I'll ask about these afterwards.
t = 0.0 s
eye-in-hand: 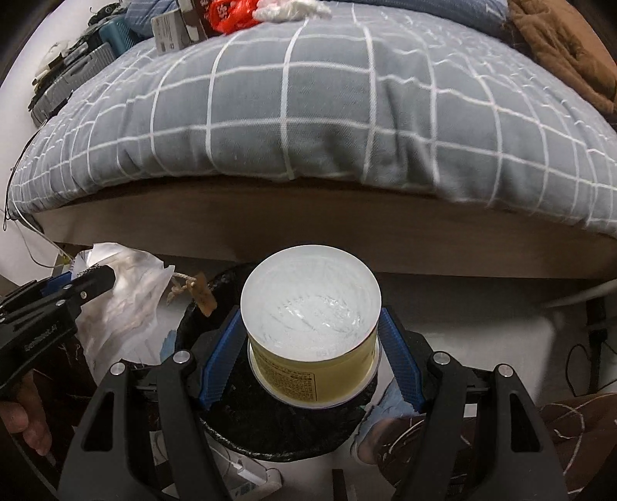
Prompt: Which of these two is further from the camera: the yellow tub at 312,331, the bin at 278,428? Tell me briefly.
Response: Probably the bin.

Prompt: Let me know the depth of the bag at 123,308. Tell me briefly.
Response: 12.7 centimetres.

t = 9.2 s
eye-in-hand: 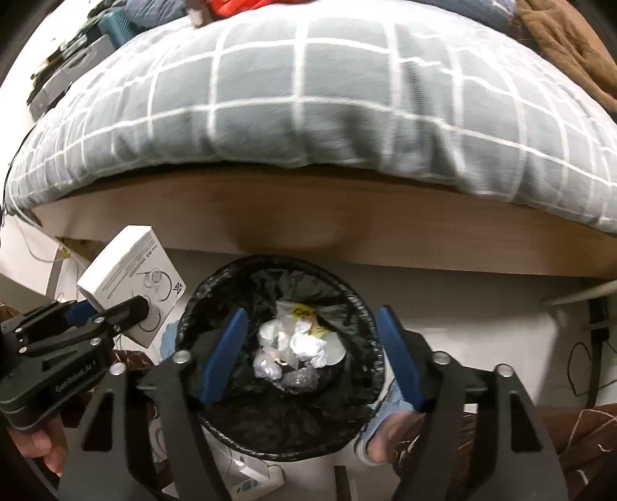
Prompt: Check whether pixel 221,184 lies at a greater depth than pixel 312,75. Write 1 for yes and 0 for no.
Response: 1

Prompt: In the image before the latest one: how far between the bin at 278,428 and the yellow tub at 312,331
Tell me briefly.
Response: Just about 32.2 centimetres.

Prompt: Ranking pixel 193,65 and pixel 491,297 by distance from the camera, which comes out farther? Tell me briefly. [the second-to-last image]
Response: Pixel 491,297.

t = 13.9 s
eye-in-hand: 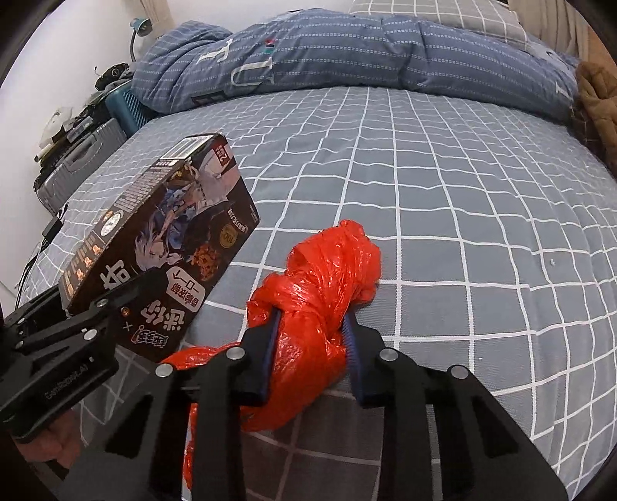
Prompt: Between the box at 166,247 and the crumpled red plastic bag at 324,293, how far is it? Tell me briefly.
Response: It's about 10.1 centimetres.

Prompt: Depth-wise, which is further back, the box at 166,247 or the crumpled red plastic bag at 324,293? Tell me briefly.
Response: Probably the box.

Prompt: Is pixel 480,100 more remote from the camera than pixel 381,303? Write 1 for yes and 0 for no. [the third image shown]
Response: 1

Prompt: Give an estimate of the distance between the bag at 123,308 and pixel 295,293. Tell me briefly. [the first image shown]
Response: Somewhere around 13.3 centimetres.

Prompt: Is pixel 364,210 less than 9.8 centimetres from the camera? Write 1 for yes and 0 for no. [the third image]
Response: 0

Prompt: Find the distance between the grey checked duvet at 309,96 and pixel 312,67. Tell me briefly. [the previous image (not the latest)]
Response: Estimated: 1.7 centimetres.

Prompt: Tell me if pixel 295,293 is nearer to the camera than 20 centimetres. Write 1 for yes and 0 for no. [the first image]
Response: 1

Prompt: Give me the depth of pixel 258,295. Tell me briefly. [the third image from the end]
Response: 10.4 centimetres.

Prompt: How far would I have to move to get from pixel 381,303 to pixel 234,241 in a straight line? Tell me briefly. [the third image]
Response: Roughly 12.0 centimetres in a straight line.

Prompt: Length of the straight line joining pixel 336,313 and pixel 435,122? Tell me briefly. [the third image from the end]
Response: 11.9 centimetres

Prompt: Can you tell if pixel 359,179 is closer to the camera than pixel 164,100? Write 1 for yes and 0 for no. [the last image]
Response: 1

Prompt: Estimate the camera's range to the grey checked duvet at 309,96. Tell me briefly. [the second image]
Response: Maybe 9.6 centimetres.

